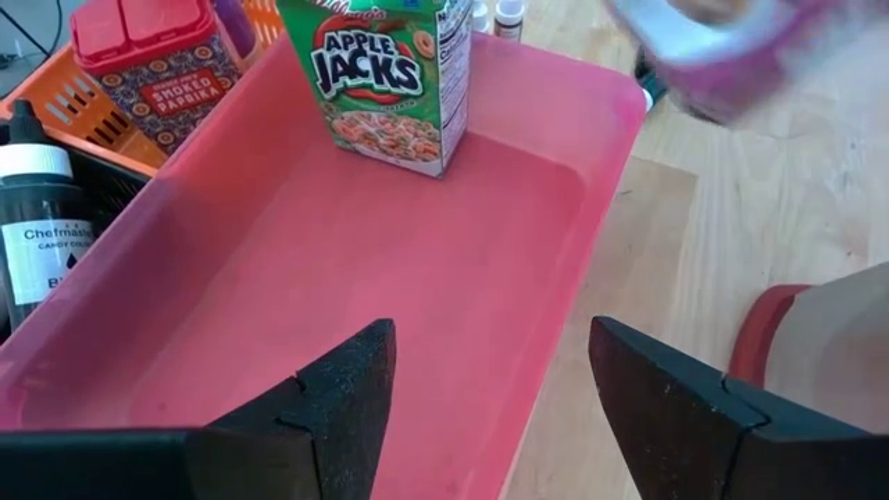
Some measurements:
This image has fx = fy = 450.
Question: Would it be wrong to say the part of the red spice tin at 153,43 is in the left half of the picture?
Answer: no

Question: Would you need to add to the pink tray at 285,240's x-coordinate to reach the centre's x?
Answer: yes

